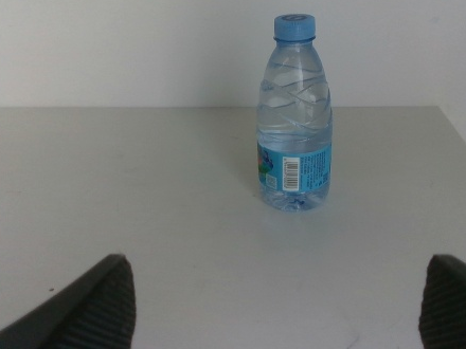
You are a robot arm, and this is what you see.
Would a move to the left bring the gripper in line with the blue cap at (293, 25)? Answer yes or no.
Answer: No.
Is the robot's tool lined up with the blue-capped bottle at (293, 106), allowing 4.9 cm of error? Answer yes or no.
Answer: Yes.
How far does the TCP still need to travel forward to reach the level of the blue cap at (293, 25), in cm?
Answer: 26.0
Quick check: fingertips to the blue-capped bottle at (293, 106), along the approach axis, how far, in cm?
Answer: 25.7
